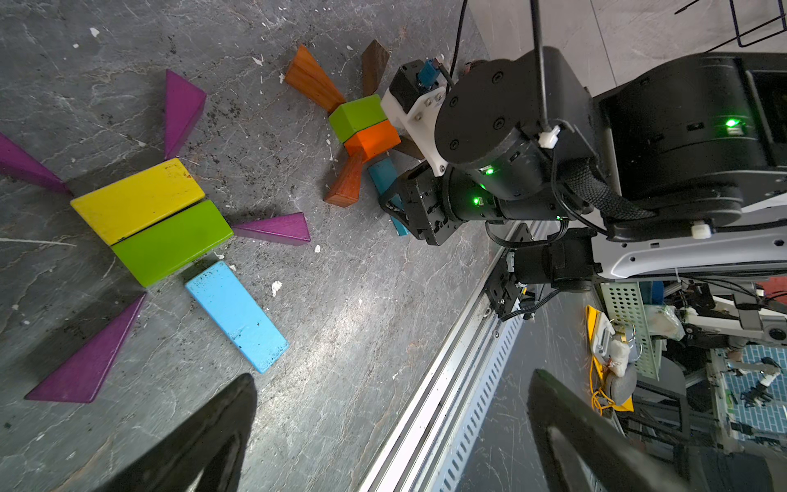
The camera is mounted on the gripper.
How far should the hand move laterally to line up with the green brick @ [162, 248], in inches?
5.8 in to the left, roughly.
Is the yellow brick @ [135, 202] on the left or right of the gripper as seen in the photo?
Pretty sure it's left.
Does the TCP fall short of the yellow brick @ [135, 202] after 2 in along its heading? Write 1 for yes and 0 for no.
1
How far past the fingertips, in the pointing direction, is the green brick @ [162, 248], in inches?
Close to 3.6 in.
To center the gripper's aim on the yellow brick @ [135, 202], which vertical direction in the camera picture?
Go up.
